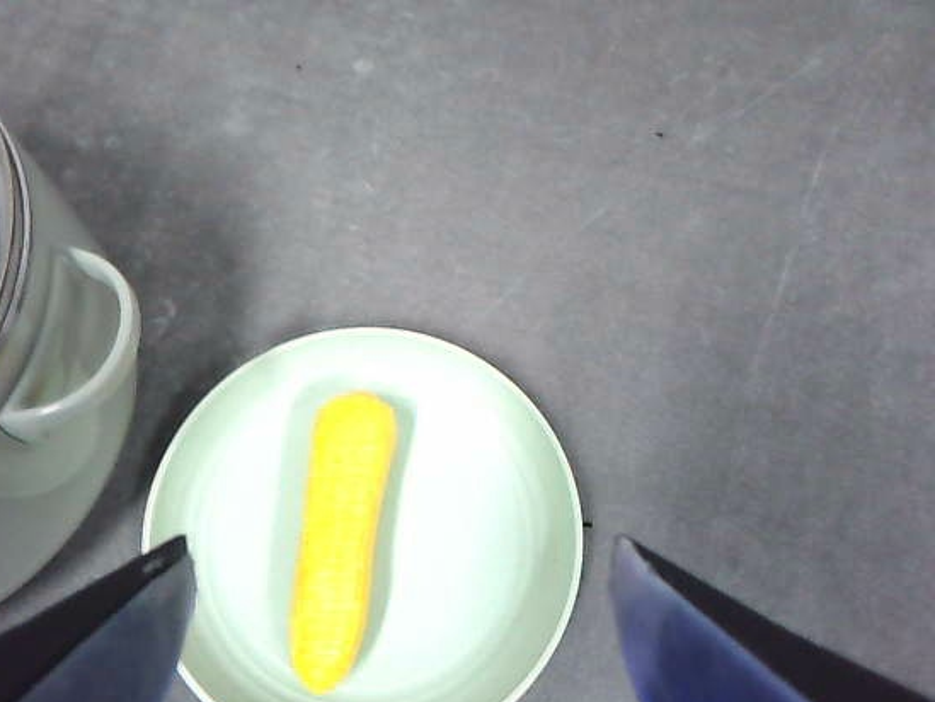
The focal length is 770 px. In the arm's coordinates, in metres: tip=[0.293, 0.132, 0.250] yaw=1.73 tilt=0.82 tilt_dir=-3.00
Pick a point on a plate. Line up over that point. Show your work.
Plate: pixel (508, 512)
Where the gripper would land: (387, 691)
Error right in the image ≈ 0.058 m
Error up in the image ≈ 0.083 m
Image right, in the arm's axes = (cos(yaw), sin(yaw)) = (cos(1.73), sin(1.73)) = (-0.159, 0.987)
Image up, in the arm's axes = (-sin(yaw), cos(yaw)) = (-0.987, -0.159)
Move = error right × image right + error up × image up = 0.058 × (-0.159, 0.987) + 0.083 × (-0.987, -0.159) = (-0.091, 0.044) m
New position = tip + move = (0.293, 0.132) + (-0.091, 0.044) = (0.202, 0.176) m
Distance to move = √((-0.091)² + 0.044²) = 0.101 m
Lined up already (within 0.02 m)? 0.101 ≥ 0.02, so no
